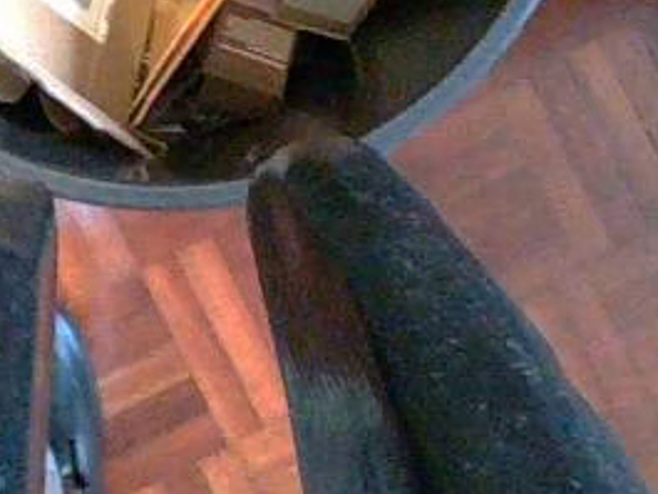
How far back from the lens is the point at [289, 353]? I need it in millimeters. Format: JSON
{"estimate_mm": 97}
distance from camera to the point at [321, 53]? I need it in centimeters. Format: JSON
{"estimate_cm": 52}
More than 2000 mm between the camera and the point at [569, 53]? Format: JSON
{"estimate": false}
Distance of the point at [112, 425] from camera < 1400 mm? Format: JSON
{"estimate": true}
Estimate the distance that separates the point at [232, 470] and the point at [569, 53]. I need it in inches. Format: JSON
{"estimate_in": 14}
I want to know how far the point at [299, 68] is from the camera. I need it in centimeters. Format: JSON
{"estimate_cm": 51}
